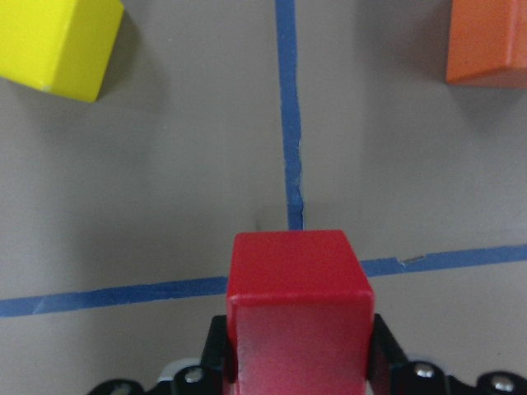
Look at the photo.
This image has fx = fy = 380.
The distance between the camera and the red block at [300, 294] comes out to 128 mm.
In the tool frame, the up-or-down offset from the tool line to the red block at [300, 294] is 29 mm up.
